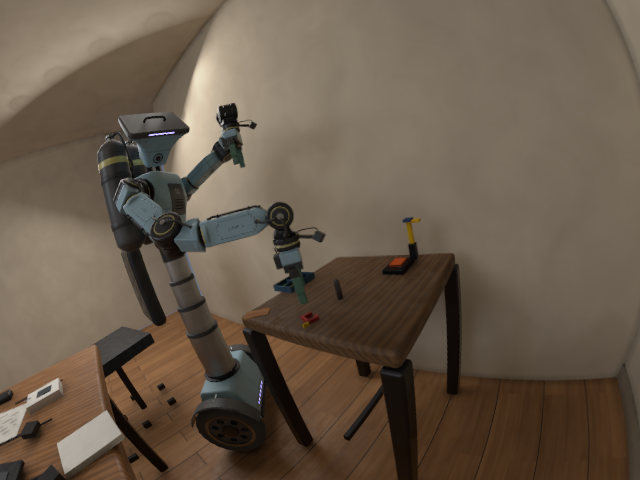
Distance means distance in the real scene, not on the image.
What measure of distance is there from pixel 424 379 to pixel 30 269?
4.051 metres

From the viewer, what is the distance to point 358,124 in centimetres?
108.3

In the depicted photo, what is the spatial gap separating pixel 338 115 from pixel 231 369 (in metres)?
1.304

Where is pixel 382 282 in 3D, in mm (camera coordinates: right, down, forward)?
(204, 139, 831)

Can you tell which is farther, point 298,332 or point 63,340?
point 63,340

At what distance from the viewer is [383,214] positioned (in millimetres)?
1156

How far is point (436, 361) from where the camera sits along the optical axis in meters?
1.202

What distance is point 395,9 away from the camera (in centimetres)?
76.9

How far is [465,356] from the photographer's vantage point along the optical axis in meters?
1.085

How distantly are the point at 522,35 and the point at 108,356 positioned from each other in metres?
2.449

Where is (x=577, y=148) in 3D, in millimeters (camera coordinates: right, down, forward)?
(904, -321, 559)

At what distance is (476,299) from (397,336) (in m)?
0.692

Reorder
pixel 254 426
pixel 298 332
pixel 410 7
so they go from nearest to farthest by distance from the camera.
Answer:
pixel 298 332 → pixel 410 7 → pixel 254 426

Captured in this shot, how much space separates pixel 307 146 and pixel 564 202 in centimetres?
120.0

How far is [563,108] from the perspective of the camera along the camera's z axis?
54.6 centimetres

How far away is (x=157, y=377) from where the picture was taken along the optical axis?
1.689m

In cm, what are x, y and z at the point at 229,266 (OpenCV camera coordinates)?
(-79.3, 23.2, 219.6)

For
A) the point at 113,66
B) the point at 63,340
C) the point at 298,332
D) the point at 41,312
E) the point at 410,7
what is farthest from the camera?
the point at 63,340

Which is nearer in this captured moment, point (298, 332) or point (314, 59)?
point (298, 332)

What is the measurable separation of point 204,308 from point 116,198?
1.969ft

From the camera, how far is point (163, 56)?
5.414 feet

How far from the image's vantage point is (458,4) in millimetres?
615

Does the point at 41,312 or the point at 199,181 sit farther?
the point at 41,312
